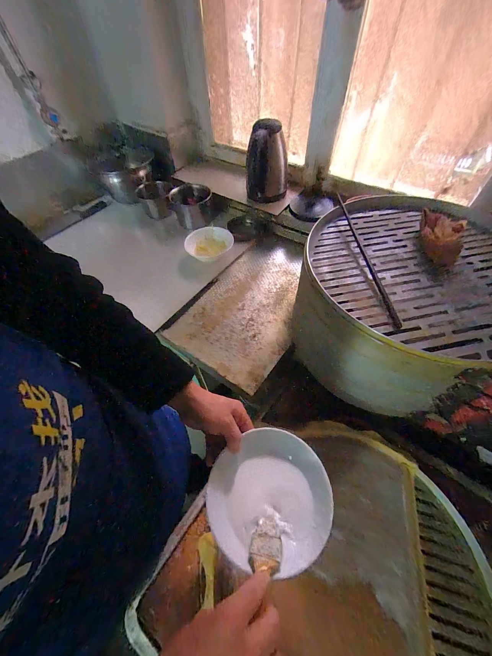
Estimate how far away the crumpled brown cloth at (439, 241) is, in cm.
54.5
